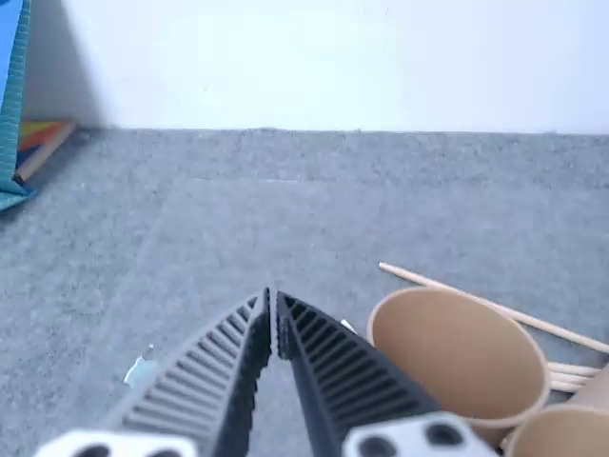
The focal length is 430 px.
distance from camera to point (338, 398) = 87 mm
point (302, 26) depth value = 440 mm
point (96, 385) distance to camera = 280 mm
